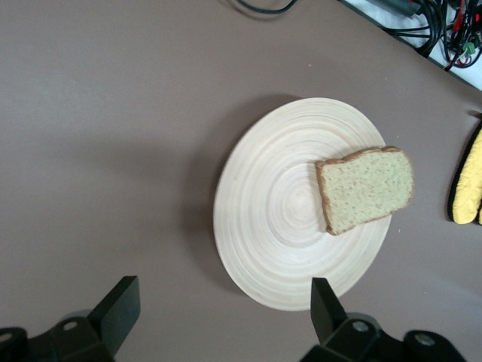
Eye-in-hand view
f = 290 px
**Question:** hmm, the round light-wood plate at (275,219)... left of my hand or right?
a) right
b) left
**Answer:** a)

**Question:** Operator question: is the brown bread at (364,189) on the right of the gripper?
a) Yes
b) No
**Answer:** a)

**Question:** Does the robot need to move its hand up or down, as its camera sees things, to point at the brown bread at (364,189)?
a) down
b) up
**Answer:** b)

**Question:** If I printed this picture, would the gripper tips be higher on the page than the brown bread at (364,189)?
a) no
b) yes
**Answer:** a)

